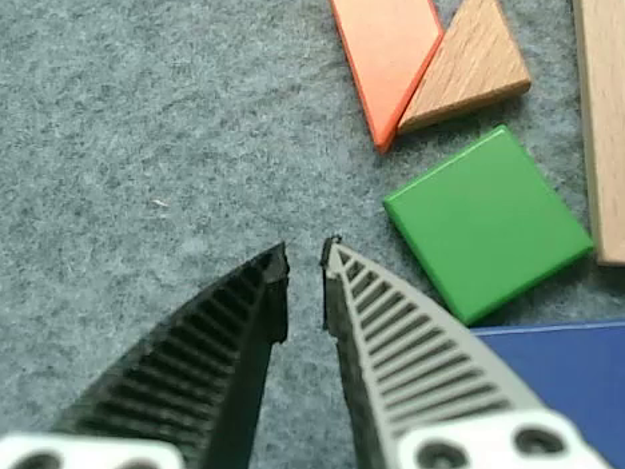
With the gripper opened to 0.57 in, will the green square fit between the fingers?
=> no
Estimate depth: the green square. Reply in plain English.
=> It's roughly 5.5 in from the lens.
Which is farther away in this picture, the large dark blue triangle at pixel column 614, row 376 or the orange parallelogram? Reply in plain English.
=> The orange parallelogram is more distant.
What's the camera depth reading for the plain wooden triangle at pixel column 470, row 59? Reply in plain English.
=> That's 5.9 in.
